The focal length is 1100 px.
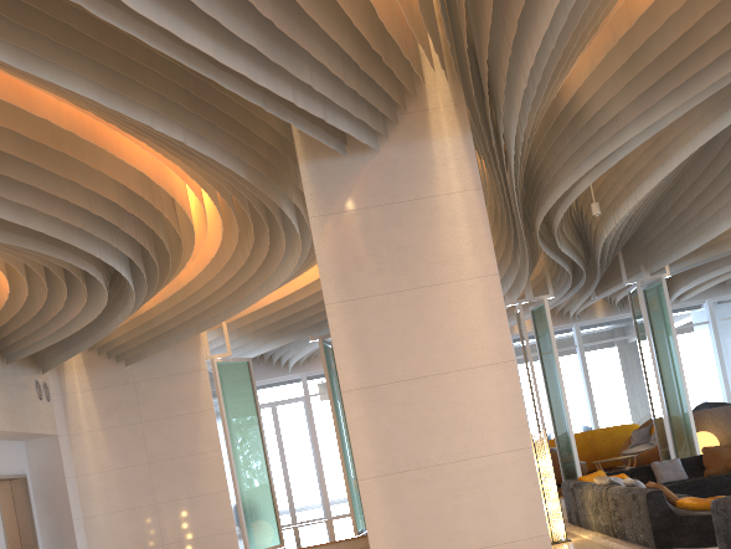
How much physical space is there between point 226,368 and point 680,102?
11.2 m

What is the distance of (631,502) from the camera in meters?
10.6

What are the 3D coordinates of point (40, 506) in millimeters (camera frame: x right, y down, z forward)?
(-4868, 3477, 16612)

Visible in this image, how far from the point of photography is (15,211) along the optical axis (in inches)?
321

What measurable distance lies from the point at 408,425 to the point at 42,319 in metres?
7.13

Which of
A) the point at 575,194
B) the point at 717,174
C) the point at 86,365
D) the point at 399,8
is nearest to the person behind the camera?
the point at 399,8

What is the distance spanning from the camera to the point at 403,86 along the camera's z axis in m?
8.03

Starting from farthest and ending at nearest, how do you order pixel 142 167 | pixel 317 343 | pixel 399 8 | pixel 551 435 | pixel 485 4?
pixel 551 435
pixel 317 343
pixel 142 167
pixel 399 8
pixel 485 4

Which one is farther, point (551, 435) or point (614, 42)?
point (551, 435)

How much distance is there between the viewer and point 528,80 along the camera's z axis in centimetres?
766

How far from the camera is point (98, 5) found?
5060 millimetres

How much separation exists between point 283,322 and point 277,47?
1158 cm

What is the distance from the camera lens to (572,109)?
9136 millimetres

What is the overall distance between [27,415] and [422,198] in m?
9.45

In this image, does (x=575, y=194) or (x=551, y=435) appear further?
(x=551, y=435)

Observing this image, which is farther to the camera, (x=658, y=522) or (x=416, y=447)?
(x=658, y=522)

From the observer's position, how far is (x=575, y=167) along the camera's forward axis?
32.3 ft

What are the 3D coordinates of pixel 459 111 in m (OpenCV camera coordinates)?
(0.68, -1.16, 8.00)

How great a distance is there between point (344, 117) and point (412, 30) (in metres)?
0.71

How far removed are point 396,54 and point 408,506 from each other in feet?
10.1

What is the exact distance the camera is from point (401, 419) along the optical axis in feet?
25.1

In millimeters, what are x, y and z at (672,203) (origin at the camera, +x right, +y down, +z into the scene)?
(4042, -944, 14438)

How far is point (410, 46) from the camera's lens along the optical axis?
25.1 ft
